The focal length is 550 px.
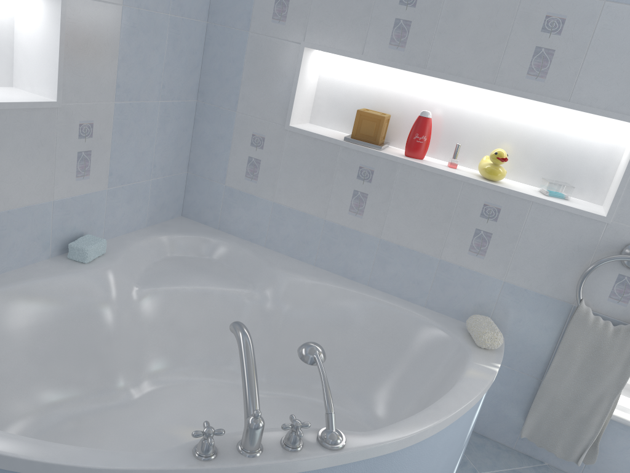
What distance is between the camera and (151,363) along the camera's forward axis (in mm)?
2084

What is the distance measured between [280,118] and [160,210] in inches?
27.1

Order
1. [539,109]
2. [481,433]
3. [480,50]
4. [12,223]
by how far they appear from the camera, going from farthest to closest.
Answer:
1. [481,433]
2. [539,109]
3. [480,50]
4. [12,223]

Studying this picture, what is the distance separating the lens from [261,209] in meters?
2.43

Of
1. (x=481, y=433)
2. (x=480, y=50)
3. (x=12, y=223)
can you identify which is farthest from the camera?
(x=481, y=433)

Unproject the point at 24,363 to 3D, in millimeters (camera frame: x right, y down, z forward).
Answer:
(-936, 410, 1760)

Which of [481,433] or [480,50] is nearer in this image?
[480,50]

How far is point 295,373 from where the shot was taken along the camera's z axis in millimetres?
2213

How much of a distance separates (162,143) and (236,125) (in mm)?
326

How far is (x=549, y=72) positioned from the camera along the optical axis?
6.06 feet

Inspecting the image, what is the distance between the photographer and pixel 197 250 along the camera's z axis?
2.44 meters

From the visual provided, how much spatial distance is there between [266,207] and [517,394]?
1.29 meters

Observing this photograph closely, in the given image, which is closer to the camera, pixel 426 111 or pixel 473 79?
pixel 473 79

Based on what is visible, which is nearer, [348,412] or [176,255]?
[348,412]

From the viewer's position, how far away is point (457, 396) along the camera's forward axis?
65.7 inches

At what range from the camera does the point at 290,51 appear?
2.20 m

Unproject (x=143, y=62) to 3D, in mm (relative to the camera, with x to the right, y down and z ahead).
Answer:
(-647, -656, 2059)

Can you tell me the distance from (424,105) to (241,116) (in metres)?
0.78

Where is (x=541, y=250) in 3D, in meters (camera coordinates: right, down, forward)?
(0.83, 0.05, 1.99)

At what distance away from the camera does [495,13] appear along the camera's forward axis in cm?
187

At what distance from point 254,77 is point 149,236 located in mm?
807

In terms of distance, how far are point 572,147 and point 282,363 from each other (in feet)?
4.57

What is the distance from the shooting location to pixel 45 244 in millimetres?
1913
